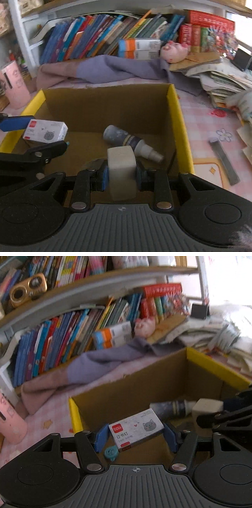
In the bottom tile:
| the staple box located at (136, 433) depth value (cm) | 14 |
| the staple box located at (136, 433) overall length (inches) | 2 |
